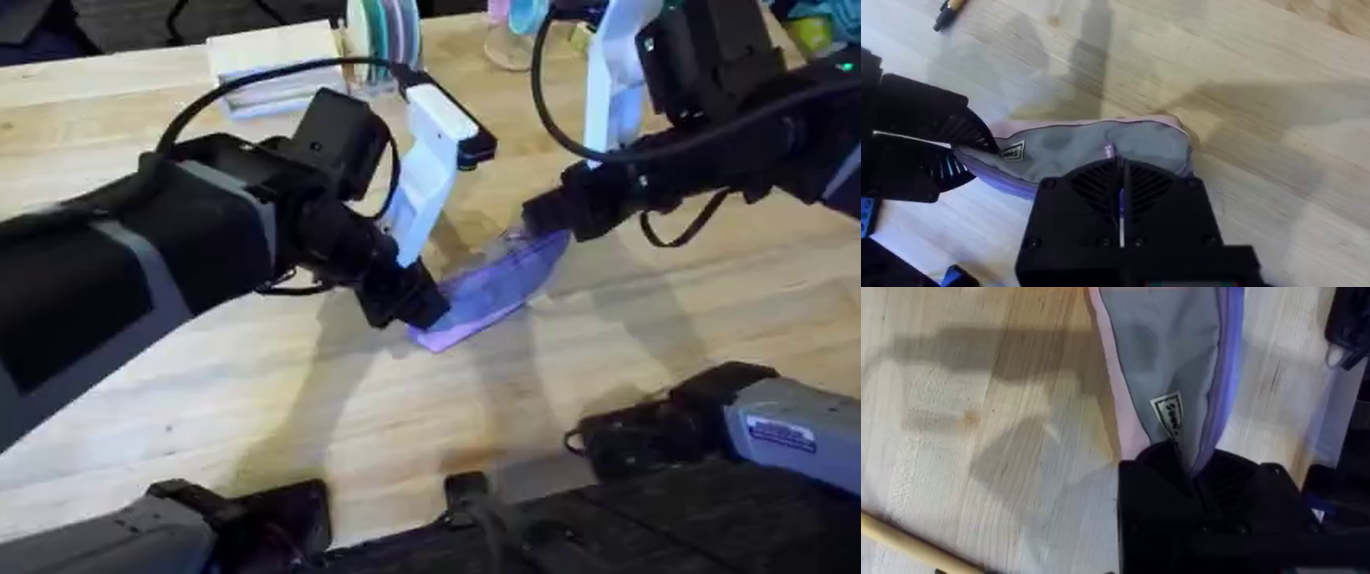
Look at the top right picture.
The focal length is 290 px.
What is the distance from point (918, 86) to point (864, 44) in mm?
245

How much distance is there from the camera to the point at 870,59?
18.2 centimetres

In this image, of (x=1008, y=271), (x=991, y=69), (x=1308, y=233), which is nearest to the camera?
(x=1308, y=233)

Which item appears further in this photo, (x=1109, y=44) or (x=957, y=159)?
(x=1109, y=44)

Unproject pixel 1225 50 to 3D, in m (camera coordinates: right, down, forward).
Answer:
(0.094, -0.079, 0.259)

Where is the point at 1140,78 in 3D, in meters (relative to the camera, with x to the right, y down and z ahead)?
(0.020, -0.058, 0.281)

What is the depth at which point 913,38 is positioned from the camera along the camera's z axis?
0.339 meters

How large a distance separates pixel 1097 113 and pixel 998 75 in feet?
0.397

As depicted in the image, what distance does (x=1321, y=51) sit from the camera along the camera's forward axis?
241 millimetres

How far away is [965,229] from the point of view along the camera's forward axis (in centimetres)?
35.8

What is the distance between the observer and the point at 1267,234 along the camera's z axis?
0.889ft

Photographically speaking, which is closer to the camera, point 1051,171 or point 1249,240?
point 1051,171

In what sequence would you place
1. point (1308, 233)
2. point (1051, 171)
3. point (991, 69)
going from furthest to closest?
point (991, 69) → point (1308, 233) → point (1051, 171)

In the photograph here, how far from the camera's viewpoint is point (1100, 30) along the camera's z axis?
28.4 centimetres

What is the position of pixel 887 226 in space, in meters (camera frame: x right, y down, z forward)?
(-0.310, 0.116, 0.390)

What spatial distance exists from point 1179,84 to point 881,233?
17.20 inches

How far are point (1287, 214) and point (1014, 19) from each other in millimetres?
330

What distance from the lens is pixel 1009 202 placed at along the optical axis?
1.105 ft

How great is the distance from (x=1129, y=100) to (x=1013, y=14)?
0.503 feet

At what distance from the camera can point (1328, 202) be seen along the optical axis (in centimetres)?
25.5

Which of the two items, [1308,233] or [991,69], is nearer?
[1308,233]

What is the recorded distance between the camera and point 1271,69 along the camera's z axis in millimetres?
252

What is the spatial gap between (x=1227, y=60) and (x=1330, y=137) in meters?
0.109
